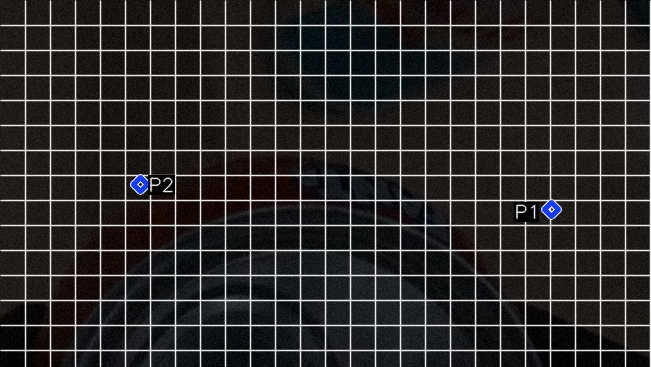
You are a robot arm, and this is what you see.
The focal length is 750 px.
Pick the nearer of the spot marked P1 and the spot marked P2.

The spot marked P1.

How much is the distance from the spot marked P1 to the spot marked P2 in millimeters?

185 mm.

